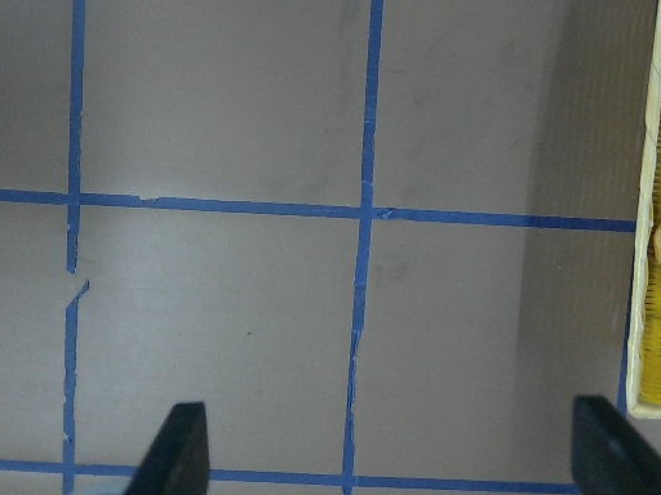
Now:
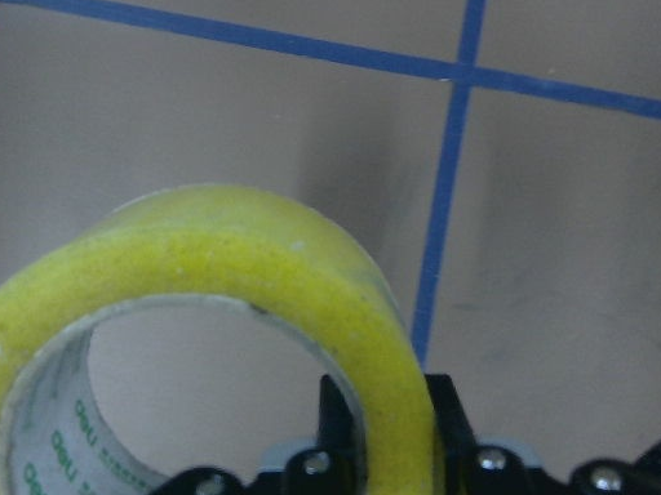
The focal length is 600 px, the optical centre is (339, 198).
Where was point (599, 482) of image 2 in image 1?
on the gripper
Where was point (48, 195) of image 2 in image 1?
[137, 28]
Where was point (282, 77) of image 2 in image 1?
out of view
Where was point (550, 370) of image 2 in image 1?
[456, 105]
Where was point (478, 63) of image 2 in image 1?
out of view
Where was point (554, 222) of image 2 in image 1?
[449, 11]
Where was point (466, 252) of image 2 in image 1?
[396, 36]
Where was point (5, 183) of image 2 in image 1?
[110, 24]
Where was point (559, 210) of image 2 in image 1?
[451, 3]
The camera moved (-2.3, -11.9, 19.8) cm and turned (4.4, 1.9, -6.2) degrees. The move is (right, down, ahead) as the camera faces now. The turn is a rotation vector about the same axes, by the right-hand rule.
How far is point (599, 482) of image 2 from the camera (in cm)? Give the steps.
Same point in image 1: it moves with the camera, so can't triangulate
Estimated depth ≈ 10.4 cm
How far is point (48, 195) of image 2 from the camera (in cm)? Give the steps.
Same point in image 1: (137, 28)
Lens distortion: small
Without the rotation = (137, 28) rotated by (-4.4, -1.9, 6.2) degrees = (136, 54)
Parallax in y = 54 - 195 = -141 px
Pixels from centre = 54 - 198 = -144 px
Depth = (focal length × move down - pixels from centre × move ahead) / parallax = (600 × (-11.9) - (-144) × 19.8) / (-141) = (-7140 - (-2851.2)) / (-141) = -4288.8 / (-141) = 30.4 cm
